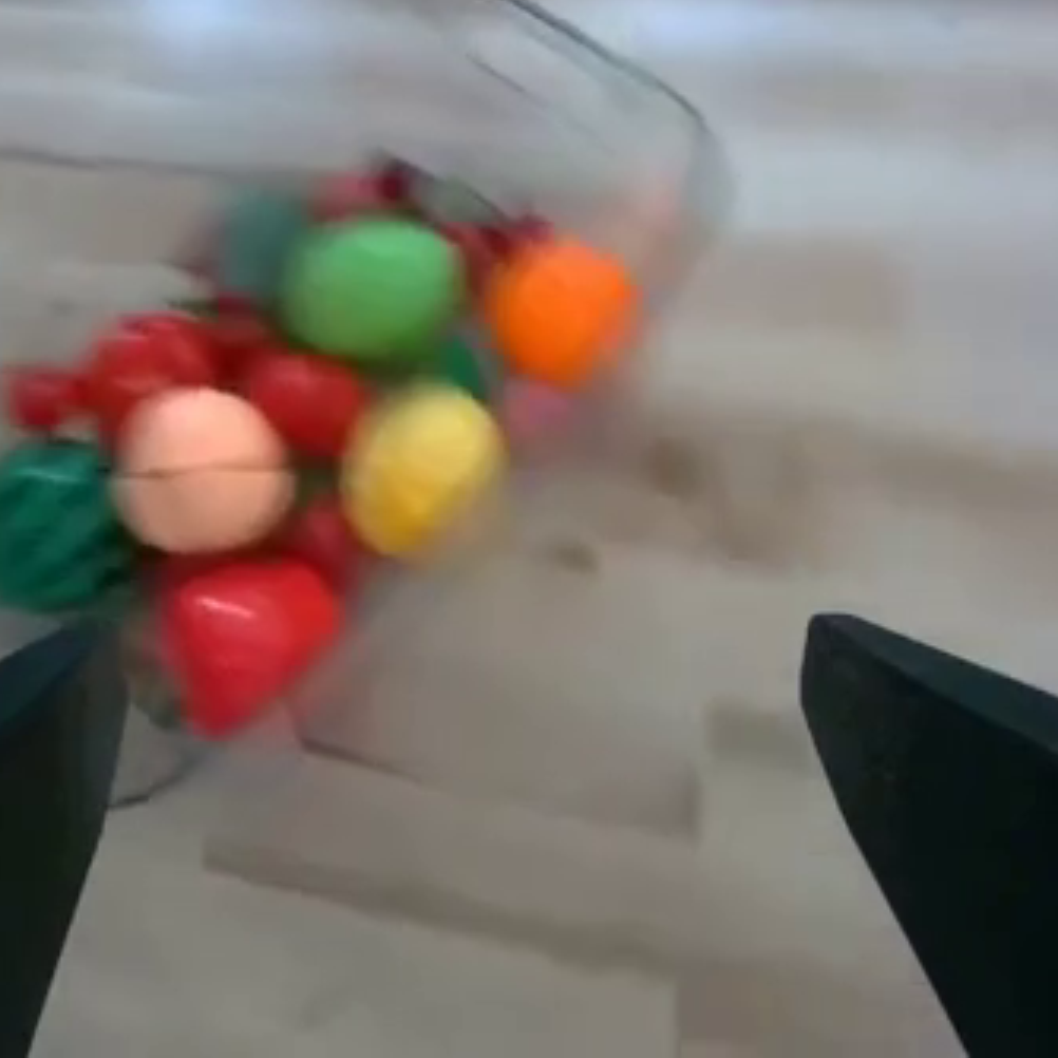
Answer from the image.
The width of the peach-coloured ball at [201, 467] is 5.2 cm.
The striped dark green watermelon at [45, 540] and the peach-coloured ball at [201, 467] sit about 6.3 cm from each other.
